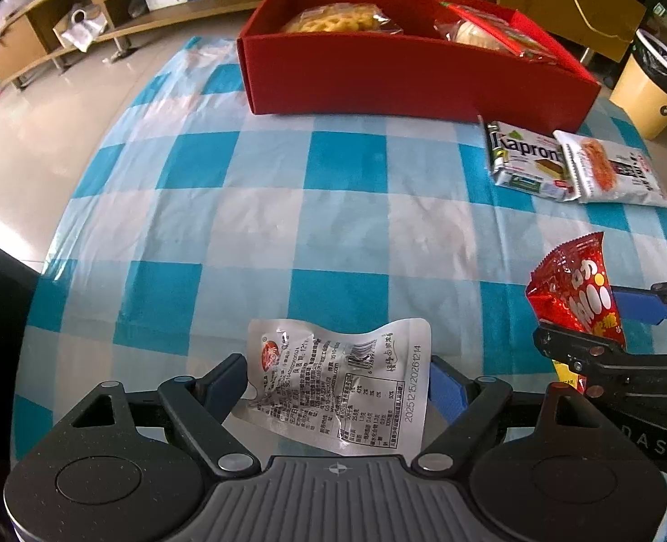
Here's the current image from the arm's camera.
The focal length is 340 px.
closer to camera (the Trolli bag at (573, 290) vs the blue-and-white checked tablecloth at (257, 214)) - The Trolli bag.
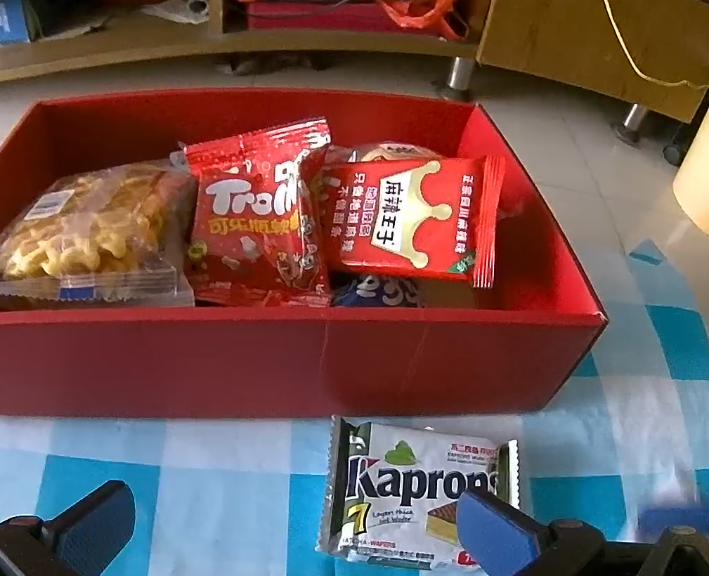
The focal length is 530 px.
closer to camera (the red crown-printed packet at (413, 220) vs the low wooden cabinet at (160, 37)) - The red crown-printed packet.
